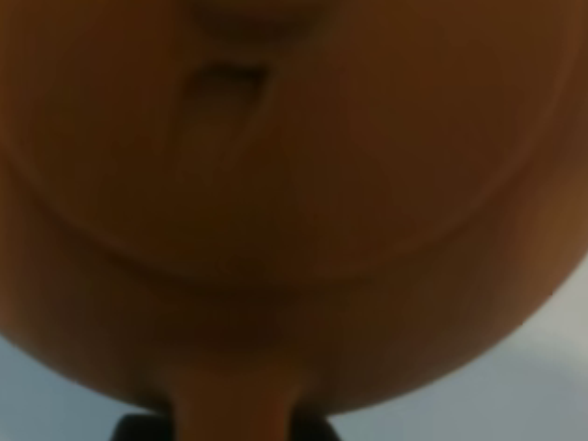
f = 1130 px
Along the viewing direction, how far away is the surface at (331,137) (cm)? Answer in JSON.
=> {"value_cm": 9.9}
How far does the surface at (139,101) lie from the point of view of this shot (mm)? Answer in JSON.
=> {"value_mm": 98}
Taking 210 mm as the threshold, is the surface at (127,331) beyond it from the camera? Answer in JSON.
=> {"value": false}
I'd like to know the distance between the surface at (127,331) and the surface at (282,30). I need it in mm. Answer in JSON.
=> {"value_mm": 31}
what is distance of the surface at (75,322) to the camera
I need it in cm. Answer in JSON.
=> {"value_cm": 10.6}
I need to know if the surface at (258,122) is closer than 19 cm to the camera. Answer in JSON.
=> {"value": true}
